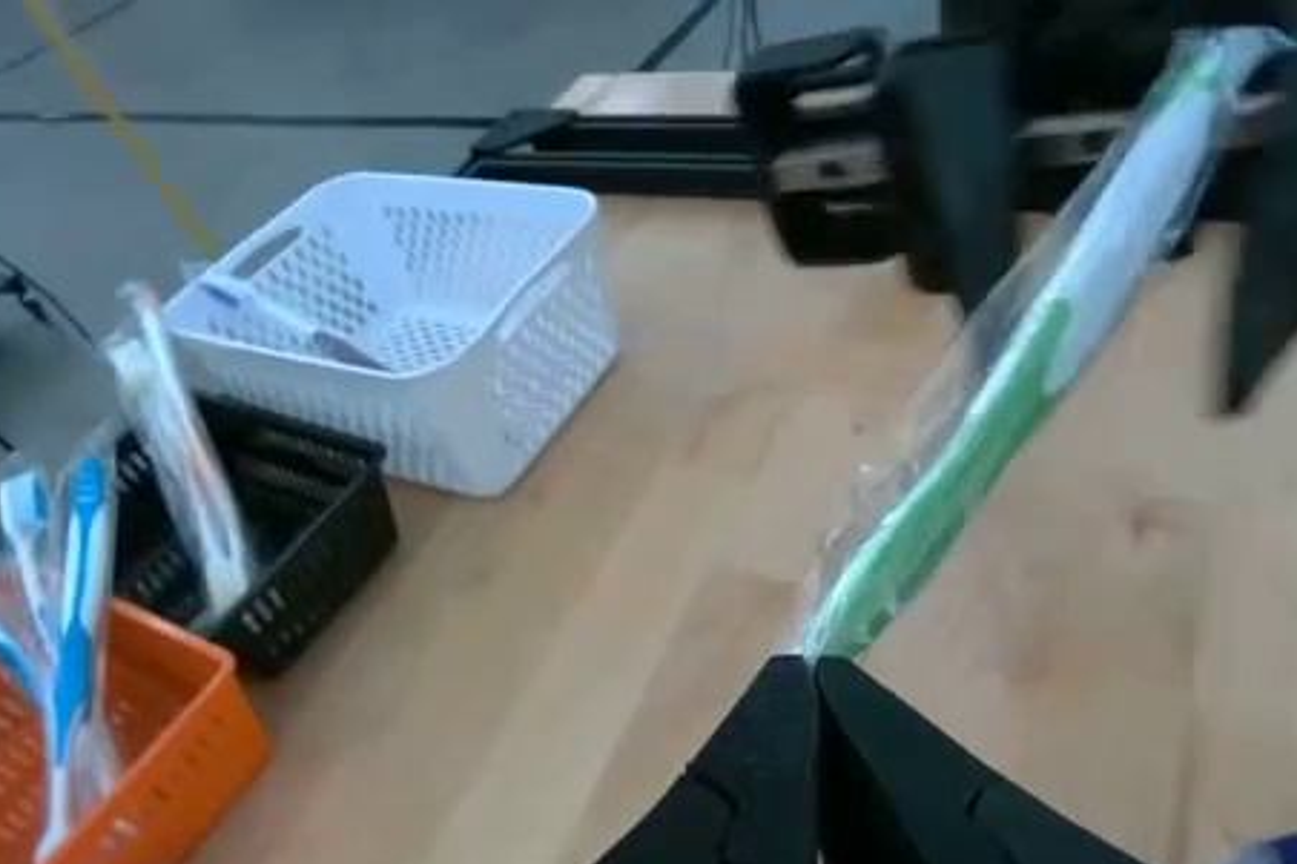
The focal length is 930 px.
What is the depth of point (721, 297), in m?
0.525
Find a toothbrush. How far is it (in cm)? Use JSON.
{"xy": [90, 506], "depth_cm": 37.4}
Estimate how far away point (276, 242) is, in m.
0.502
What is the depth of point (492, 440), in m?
0.422
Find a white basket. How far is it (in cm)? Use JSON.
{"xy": [440, 268], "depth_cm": 54.0}
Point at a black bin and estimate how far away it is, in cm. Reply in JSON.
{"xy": [305, 483], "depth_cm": 45.4}
